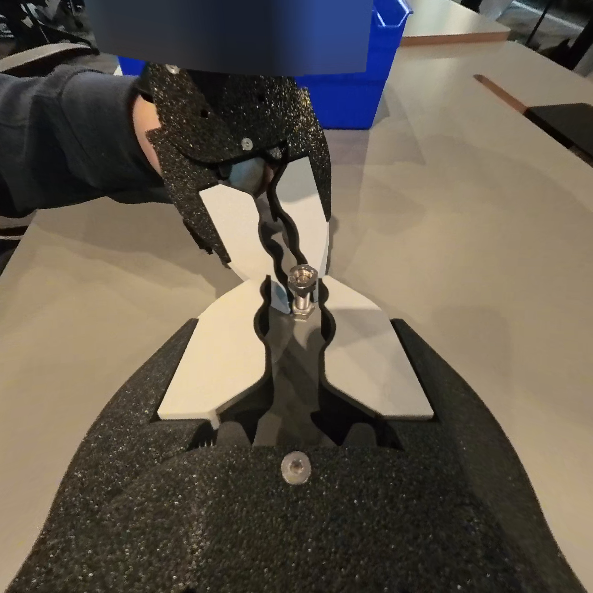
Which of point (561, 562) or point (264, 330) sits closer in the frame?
point (561, 562)

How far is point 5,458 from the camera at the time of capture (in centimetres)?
13.4

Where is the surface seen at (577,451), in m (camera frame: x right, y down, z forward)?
(0.155, 0.085, 0.137)

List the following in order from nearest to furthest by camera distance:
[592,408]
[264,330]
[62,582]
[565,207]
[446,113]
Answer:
[62,582]
[264,330]
[592,408]
[565,207]
[446,113]

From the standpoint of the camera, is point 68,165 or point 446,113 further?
point 446,113

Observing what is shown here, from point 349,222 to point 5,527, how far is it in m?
0.283

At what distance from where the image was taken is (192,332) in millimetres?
87

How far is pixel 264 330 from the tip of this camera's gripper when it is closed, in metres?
0.047

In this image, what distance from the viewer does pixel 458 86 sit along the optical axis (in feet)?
1.280

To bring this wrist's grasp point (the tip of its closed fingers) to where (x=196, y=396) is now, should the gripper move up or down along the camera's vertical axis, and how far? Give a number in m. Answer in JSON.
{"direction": "down", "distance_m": 0.037}

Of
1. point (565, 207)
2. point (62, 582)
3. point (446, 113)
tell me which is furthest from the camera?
point (446, 113)

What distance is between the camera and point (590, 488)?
12.8 centimetres

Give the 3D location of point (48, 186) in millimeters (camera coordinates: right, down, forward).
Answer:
(-220, -98, 221)

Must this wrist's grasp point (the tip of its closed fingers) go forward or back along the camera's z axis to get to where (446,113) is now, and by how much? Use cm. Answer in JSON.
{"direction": "forward", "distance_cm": 20.0}

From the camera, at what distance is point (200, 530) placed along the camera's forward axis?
0.041m

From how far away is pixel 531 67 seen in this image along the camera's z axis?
43.0cm

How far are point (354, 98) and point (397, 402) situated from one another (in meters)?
0.340

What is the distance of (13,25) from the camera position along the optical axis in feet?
7.283

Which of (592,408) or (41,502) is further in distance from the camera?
(592,408)

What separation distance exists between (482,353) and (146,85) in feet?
0.793

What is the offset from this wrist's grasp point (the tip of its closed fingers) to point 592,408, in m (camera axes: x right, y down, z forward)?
(0.176, 0.077, 0.005)

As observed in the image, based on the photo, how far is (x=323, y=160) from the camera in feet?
0.489

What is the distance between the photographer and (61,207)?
0.782ft

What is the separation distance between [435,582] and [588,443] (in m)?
0.181

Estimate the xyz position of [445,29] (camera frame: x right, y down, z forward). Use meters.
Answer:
(0.301, -0.540, 0.503)

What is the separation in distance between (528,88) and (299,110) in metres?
0.492

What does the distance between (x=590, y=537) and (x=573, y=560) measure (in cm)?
1.5
